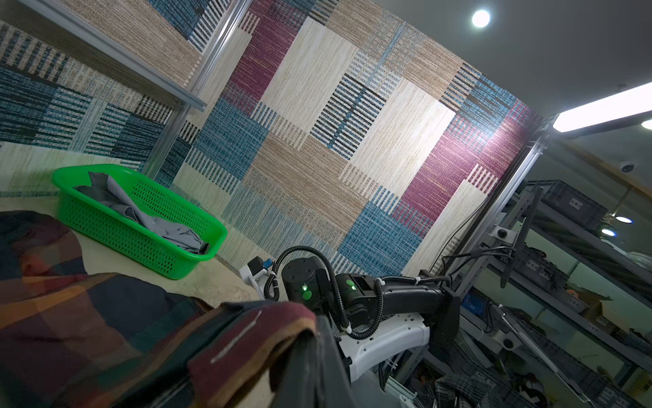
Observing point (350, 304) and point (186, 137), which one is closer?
point (350, 304)

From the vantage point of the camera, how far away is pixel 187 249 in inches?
23.57

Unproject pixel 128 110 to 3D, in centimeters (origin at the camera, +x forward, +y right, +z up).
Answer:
(65.2, -52.7, 23.2)

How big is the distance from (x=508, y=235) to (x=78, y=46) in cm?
116.1

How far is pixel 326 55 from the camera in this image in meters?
0.739

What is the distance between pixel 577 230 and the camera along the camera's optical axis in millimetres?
1721

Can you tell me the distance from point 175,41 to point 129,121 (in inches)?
10.05

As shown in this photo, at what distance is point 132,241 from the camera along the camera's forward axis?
20.56 inches

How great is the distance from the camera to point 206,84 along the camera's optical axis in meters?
0.794

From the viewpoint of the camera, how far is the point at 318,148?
2.488ft

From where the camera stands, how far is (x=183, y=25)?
0.646 meters

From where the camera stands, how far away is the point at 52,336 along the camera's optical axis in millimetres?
322

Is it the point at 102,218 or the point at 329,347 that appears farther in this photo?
the point at 102,218

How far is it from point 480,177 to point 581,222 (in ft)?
5.833

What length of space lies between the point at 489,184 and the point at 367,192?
14.98 inches

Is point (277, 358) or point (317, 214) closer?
point (277, 358)

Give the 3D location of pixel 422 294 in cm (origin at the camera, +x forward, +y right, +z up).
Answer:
(45.7, 22.0, -18.2)
